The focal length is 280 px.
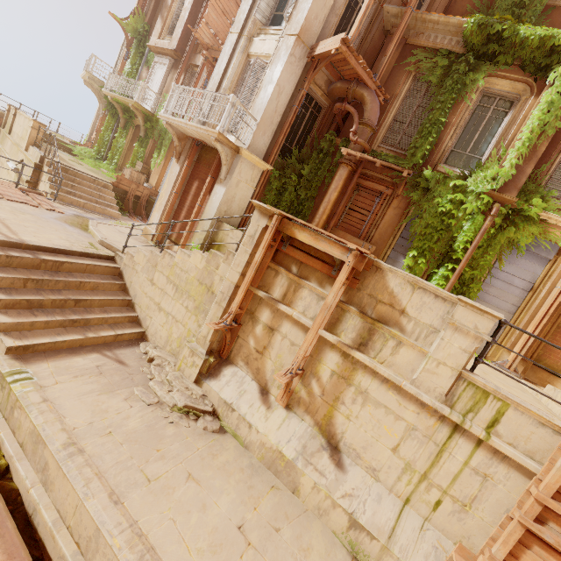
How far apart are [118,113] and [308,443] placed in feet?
75.8

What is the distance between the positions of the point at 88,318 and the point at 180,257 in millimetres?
2529

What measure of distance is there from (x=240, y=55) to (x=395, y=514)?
45.4 feet

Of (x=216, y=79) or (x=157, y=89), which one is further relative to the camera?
(x=157, y=89)

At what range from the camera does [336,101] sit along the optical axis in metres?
10.8

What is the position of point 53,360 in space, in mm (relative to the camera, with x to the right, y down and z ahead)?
(-4484, 1587, 5551)

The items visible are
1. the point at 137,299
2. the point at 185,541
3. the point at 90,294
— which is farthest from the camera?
the point at 137,299

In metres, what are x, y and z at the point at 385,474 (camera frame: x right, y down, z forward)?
(1.86, 3.44, 4.97)

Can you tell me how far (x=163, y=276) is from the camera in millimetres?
7500

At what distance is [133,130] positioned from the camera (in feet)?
61.8

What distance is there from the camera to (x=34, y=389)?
4742mm

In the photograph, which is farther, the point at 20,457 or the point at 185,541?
the point at 20,457

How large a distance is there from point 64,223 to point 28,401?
6677 mm

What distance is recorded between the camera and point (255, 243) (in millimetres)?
5996

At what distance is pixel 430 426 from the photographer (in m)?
4.71

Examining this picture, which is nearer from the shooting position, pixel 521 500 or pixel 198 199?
pixel 521 500

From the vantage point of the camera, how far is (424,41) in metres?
9.57

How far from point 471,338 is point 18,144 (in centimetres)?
2113

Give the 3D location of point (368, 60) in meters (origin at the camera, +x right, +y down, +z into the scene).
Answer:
(3.36, -8.37, 10.70)

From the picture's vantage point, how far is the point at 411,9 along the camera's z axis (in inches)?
357

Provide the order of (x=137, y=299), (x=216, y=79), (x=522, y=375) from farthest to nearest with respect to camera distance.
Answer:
(x=216, y=79) → (x=522, y=375) → (x=137, y=299)

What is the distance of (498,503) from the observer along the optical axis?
427cm

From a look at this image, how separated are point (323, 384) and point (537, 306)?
296 inches
